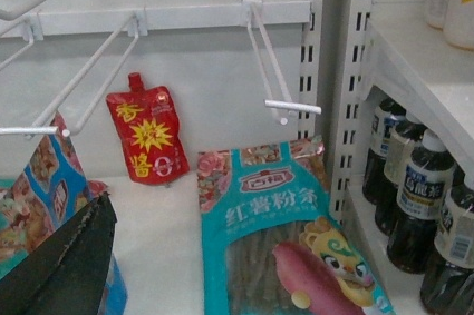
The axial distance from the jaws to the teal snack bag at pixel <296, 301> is 22.1 cm.
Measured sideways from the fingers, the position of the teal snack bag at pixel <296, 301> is 3.6 cm to the right.
